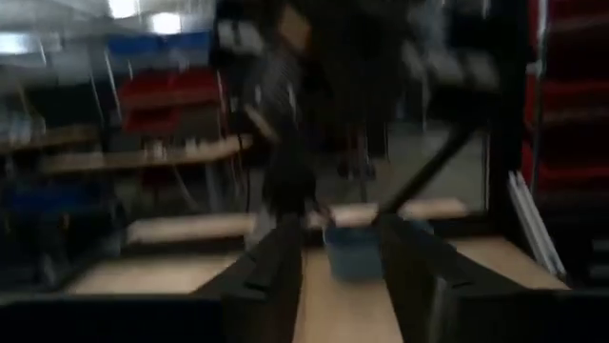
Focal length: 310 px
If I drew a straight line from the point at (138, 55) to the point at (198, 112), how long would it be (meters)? 0.99 metres
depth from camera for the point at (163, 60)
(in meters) 3.37 metres
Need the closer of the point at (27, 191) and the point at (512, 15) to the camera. The point at (512, 15)
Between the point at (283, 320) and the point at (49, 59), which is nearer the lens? The point at (283, 320)
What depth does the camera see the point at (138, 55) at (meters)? 3.37 metres
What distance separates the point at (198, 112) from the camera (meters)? 3.22 metres
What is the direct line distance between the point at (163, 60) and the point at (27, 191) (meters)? 1.79 metres
